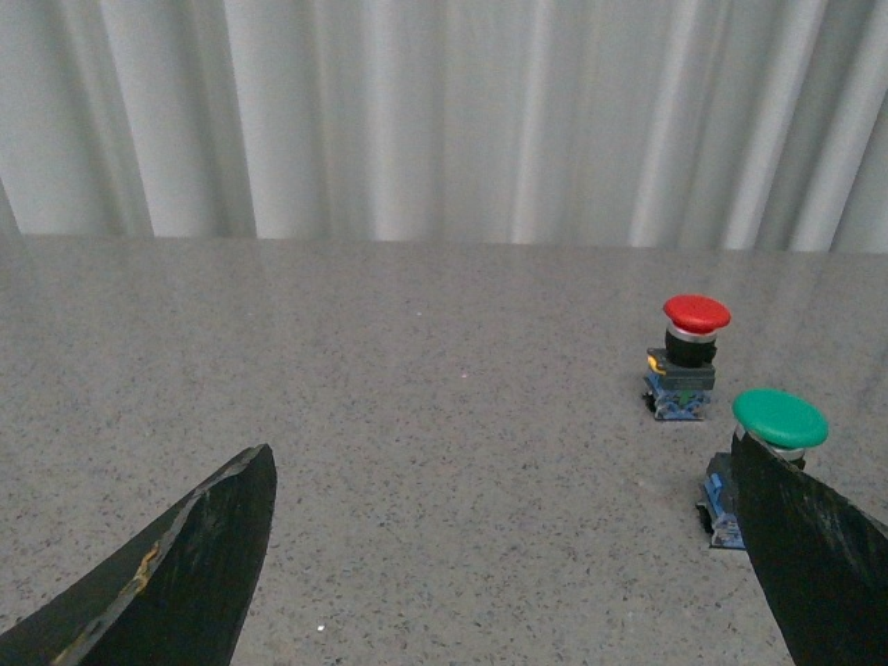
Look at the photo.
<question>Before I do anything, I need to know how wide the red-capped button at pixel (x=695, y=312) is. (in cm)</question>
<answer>3.7 centimeters</answer>
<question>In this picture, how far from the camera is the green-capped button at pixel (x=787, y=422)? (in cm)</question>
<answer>24.0 centimeters</answer>
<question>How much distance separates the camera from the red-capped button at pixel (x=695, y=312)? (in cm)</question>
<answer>33.1 centimeters</answer>
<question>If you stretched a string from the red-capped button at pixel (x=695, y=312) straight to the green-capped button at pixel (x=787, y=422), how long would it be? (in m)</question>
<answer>0.105 meters</answer>
